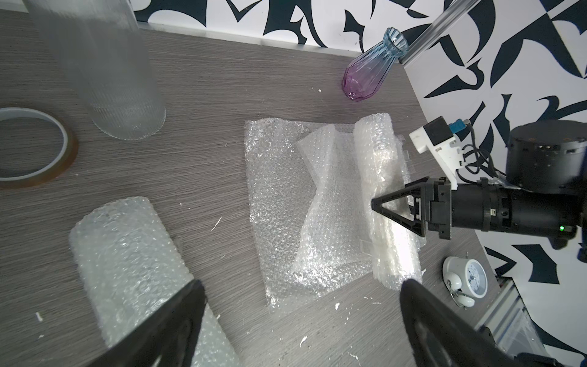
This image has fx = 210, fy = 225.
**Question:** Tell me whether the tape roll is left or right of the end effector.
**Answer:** Left.

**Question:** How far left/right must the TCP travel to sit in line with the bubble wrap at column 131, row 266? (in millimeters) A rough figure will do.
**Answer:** Left 163 millimetres.

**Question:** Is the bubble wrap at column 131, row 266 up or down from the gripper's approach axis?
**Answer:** Down.

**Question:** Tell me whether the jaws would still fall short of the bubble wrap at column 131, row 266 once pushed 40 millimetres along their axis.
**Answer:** Yes.

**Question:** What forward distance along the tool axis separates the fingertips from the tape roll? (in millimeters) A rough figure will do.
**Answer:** Approx. 166 millimetres.

